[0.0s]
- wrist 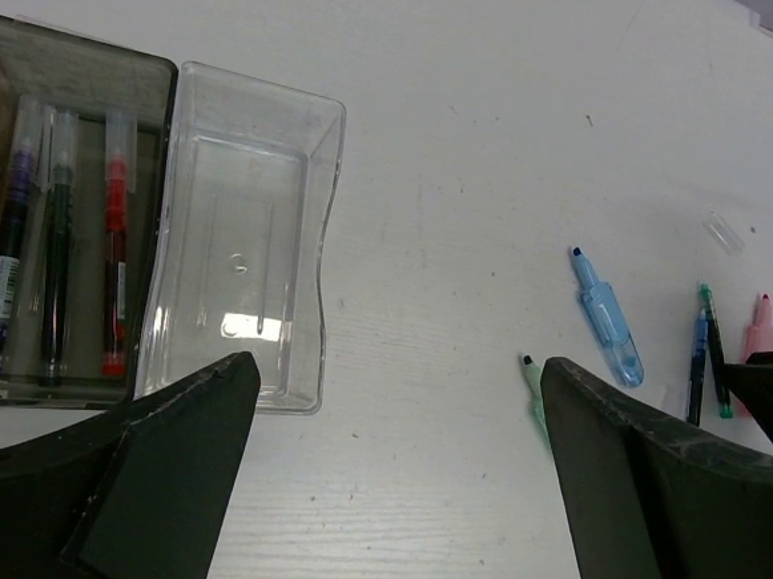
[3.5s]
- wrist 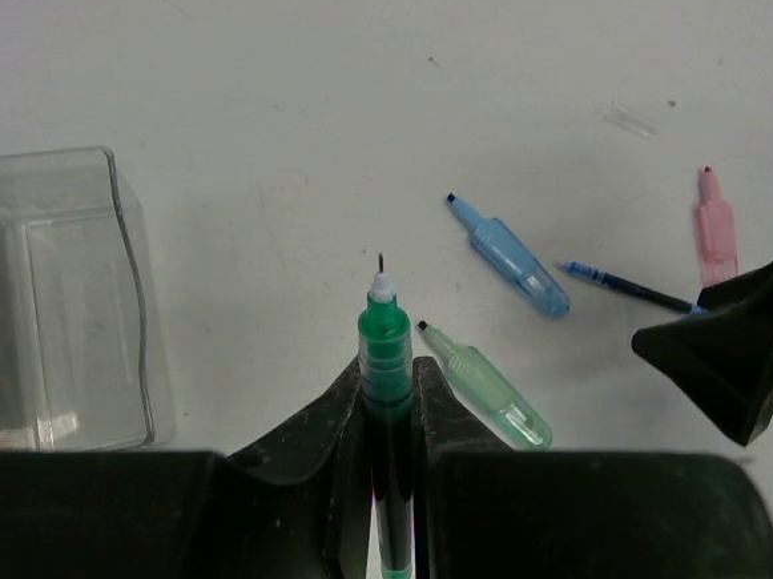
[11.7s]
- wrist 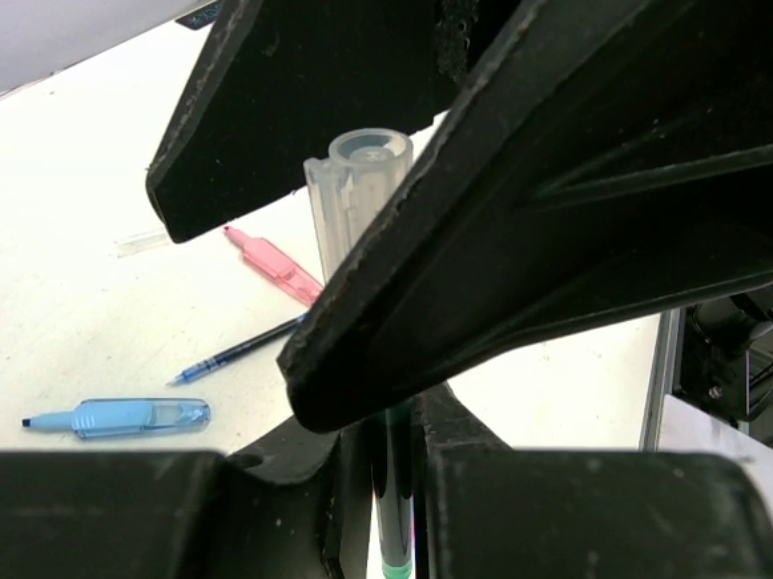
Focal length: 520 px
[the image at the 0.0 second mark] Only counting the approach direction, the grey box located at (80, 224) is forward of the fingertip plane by 4.8 inches.
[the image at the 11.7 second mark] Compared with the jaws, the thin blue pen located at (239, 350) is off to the left.
